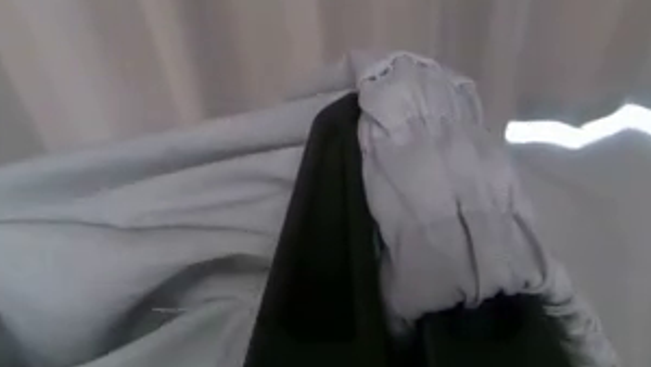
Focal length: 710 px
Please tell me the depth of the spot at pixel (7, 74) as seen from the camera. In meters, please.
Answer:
Roughly 1.24 m from the viewpoint.
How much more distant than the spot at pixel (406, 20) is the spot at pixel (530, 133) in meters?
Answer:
The spot at pixel (530, 133) is 0.31 m farther back.
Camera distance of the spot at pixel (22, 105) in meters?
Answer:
Its depth is about 1.30 m.
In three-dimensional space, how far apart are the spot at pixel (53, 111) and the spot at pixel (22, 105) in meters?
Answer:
0.06 m
